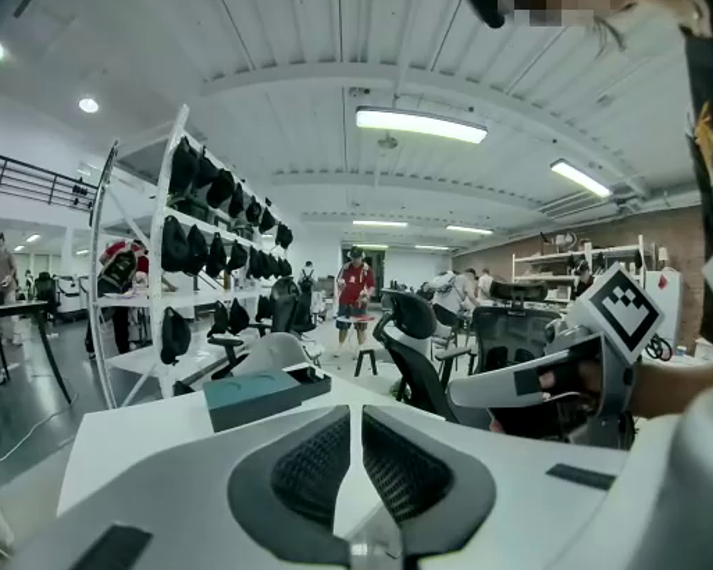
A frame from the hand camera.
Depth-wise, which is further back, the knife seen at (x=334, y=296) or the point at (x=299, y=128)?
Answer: I can't spot any knife.
Can you tell if the ceiling strip lights seen at (x=420, y=123) is closer to the camera than the point at (x=421, y=149)?
Answer: yes
